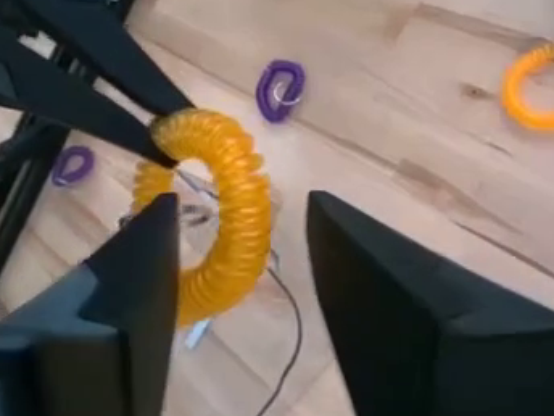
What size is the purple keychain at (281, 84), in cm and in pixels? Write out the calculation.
True span ≈ 5.3 cm
Opposite edges: (265, 118), (294, 61)
Span in the image = √((294 - 265)² + (118 - 61)²) = 64 px
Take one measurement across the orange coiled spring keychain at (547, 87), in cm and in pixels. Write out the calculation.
True span ≈ 5.5 cm
Opposite edges: (547, 44), (547, 129)
Span in the image = 129 - 44 = 85 px
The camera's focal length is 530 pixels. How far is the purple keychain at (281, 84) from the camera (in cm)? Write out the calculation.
Distance from the camera = focal length × true span / span in the image = 530 × 5.3 / 64 = 43.9 cm
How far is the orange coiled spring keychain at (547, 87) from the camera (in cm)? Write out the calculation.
Distance from the camera = focal length × true span / span in the image = 530 × 5.5 / 85 = 34.3 cm
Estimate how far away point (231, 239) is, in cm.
9.7
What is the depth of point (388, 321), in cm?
7.1
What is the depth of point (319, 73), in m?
0.428
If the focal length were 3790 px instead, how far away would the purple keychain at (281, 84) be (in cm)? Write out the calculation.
Distance from the camera = focal length × true span / span in the image = 3790 × 5.3 / 64 = 313.9 cm
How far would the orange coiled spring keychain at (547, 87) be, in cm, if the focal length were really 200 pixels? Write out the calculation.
Distance from the camera = focal length × true span / span in the image = 200 × 5.5 / 85 = 12.9 cm
